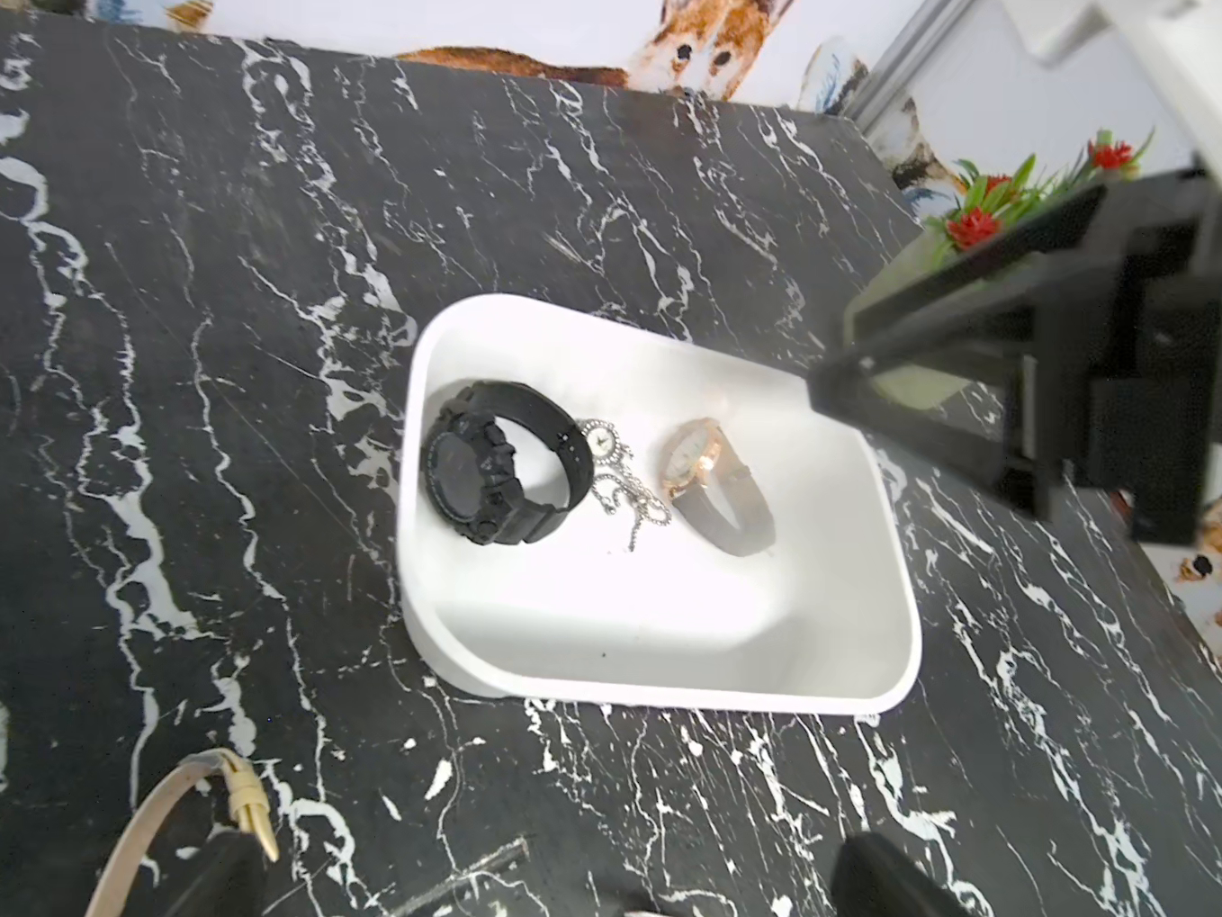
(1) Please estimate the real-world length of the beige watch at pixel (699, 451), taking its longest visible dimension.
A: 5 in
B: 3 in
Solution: B
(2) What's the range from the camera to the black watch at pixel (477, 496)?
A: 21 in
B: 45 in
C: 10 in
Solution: C
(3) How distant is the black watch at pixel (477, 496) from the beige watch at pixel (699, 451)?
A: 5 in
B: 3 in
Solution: A
